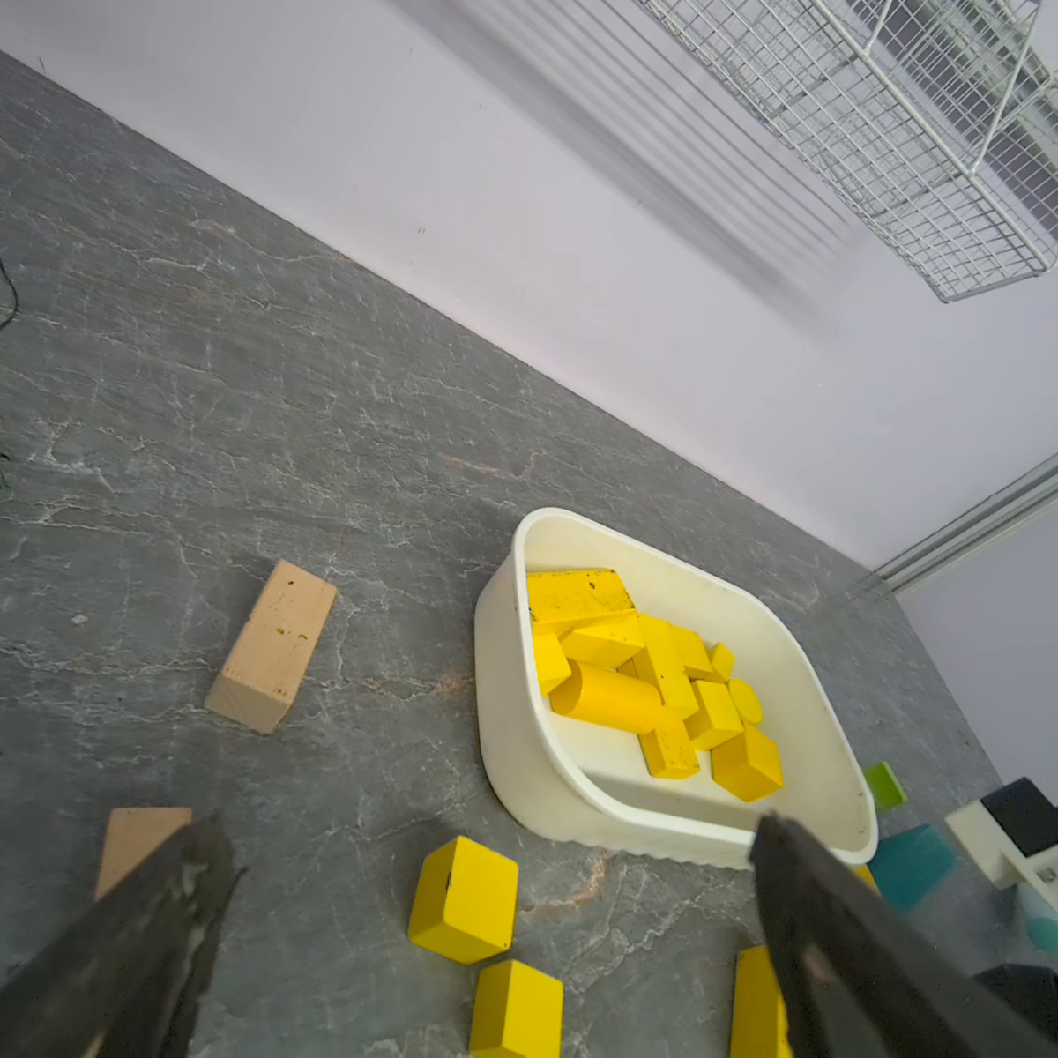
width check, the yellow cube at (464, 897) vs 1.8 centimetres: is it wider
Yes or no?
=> yes
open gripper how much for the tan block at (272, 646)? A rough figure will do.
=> Side to side, the width of the tan block at (272, 646) is about 3 centimetres.
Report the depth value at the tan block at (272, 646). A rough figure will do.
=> Along the camera's viewing axis, the tan block at (272, 646) is 24 centimetres out.
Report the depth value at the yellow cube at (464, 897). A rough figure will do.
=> The camera is separated from the yellow cube at (464, 897) by 22 centimetres.
